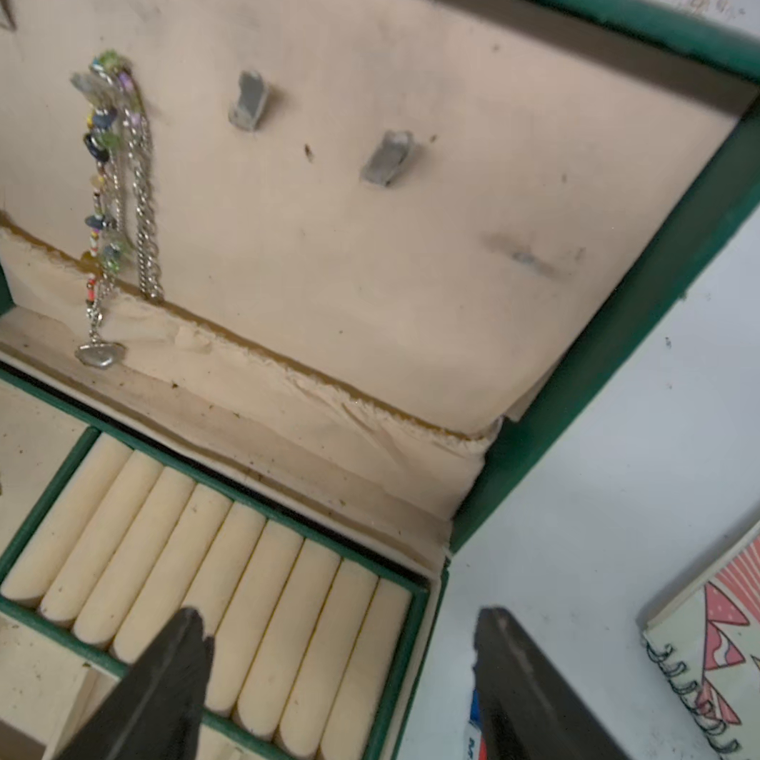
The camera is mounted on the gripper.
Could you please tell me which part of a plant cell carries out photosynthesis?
The chloroplast

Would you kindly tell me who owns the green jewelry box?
I'm sorry, but the photo can't tell me who owns it.

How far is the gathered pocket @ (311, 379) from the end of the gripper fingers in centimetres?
~9.7 cm.

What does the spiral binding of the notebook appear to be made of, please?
Metal wire, it seems

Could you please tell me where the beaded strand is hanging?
Inside the jewelry box's lid

